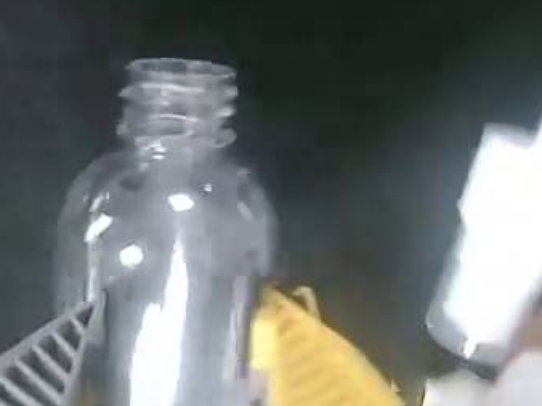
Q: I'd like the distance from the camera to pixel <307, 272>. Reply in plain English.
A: Somewhere near 16.1 cm.
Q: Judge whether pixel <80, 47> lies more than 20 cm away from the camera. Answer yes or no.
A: no
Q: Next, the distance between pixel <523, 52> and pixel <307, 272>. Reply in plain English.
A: 6.1 cm
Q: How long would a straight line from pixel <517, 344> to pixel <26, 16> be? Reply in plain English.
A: 12.7 cm
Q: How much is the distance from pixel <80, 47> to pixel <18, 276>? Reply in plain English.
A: It's about 5.5 cm.
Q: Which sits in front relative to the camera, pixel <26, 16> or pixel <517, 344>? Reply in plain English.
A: Should be pixel <26, 16>.
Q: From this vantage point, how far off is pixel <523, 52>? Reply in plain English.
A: Roughly 14.5 cm from the viewpoint.
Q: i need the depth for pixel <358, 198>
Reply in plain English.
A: The depth is 15.5 cm.
